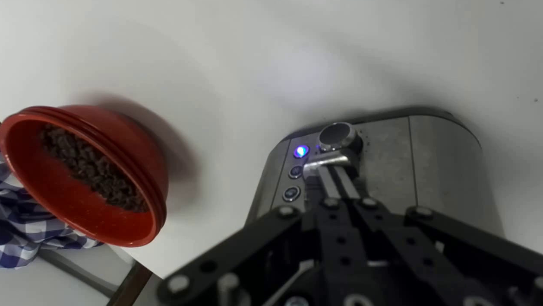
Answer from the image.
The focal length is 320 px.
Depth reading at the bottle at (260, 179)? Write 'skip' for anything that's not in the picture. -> skip
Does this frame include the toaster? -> yep
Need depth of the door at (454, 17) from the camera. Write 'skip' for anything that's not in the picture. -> skip
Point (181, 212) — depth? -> approx. 39.3 centimetres
